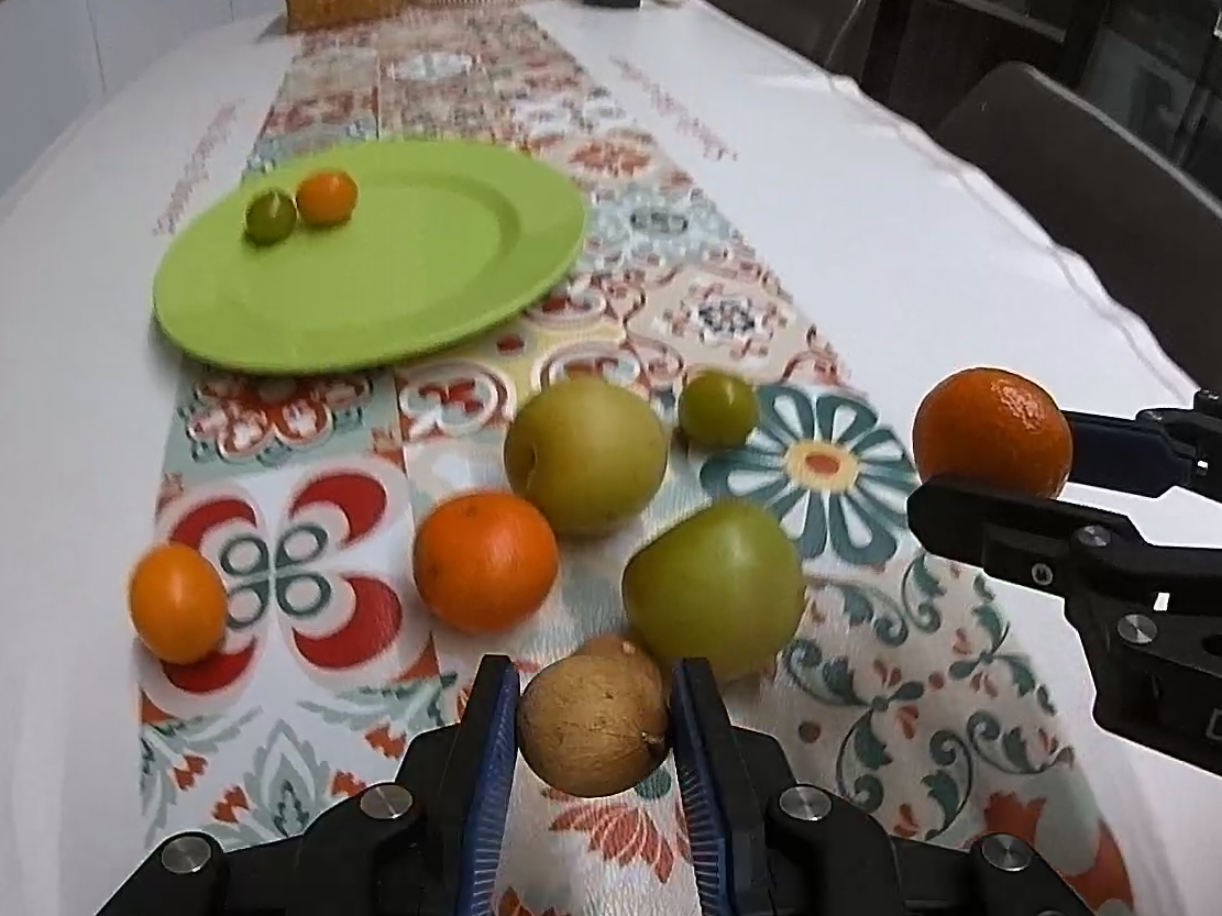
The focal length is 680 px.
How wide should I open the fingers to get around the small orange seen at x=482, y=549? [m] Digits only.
0.040
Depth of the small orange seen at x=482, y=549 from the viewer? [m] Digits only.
0.176
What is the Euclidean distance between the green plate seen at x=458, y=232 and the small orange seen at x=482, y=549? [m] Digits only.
0.215
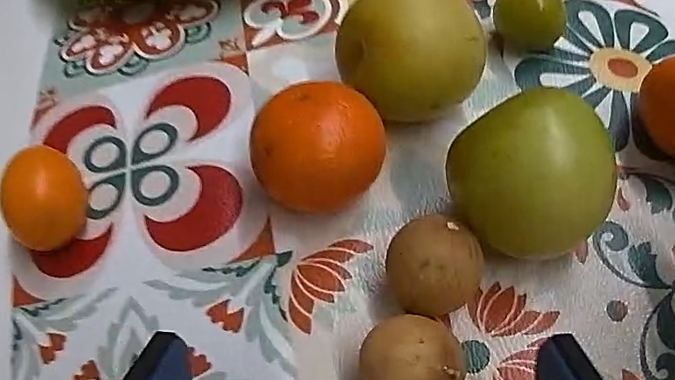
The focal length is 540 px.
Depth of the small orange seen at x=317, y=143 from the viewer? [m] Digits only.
0.148
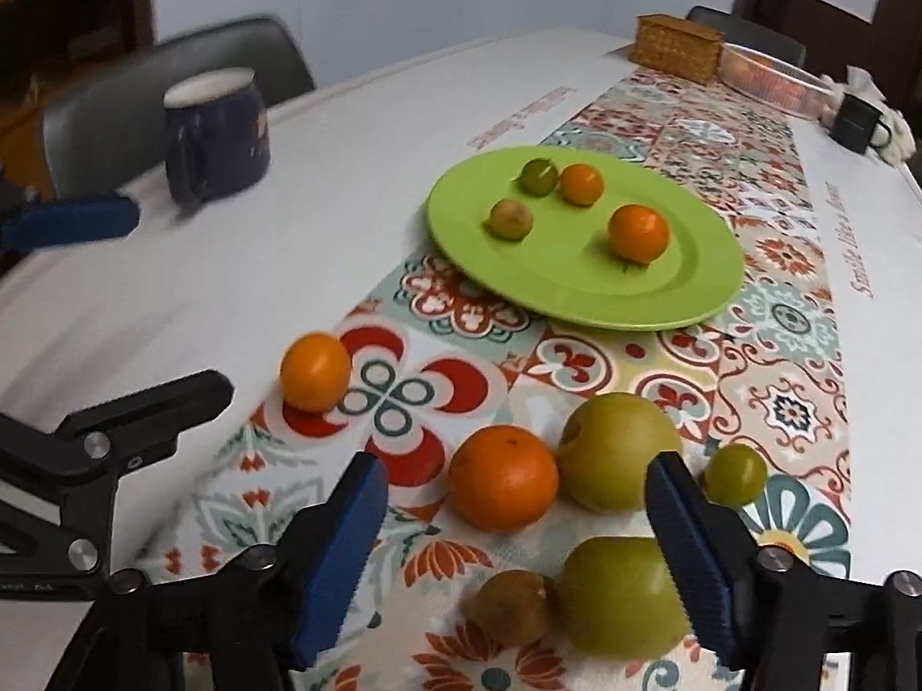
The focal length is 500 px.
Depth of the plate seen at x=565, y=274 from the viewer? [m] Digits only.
0.304
